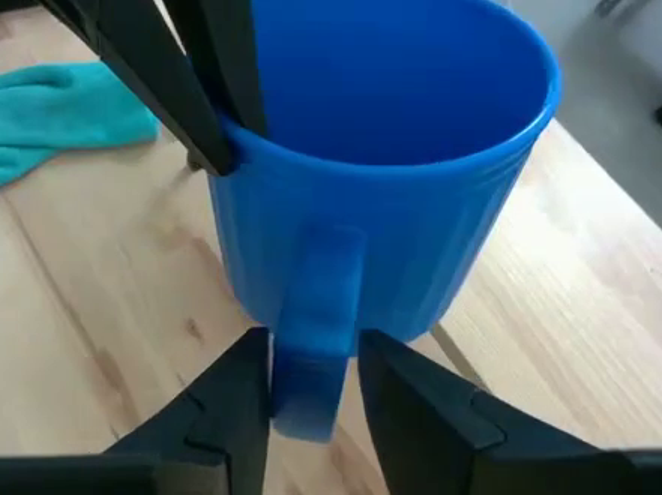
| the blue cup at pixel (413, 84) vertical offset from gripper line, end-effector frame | Up 0.055 meters |
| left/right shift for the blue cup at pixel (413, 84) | Right 0.029 meters |
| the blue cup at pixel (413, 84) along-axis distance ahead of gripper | 0.059 meters |
